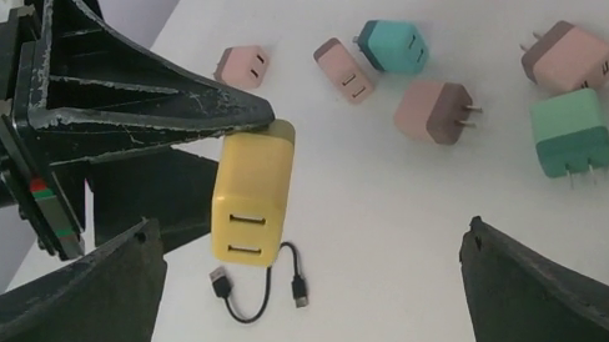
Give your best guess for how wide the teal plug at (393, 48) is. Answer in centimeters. 5.7 centimeters
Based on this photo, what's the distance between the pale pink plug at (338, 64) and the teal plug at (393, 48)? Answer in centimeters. 4.8 centimeters
